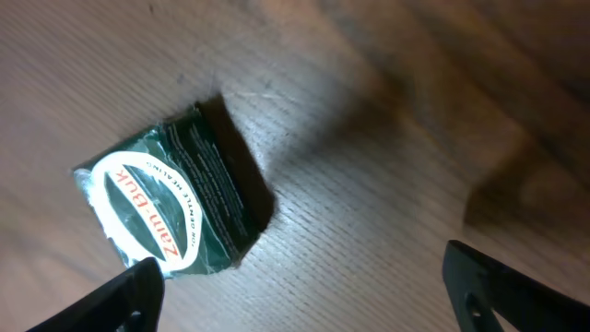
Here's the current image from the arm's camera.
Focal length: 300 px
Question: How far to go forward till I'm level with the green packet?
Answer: 2.8 cm

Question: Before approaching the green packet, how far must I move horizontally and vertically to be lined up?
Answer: left: 5.2 cm, up: 1.7 cm

